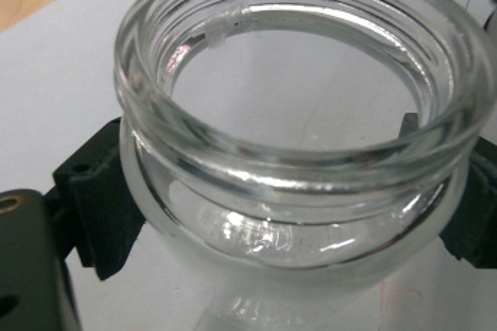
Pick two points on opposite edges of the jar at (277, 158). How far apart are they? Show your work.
Actual size ~ 8.8 cm
Edge pixels: (122, 158), (467, 158)
Apparent size = 467 - 122 = 345 px
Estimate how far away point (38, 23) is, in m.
0.307
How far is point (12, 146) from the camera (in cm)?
22.8
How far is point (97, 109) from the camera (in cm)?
25.1
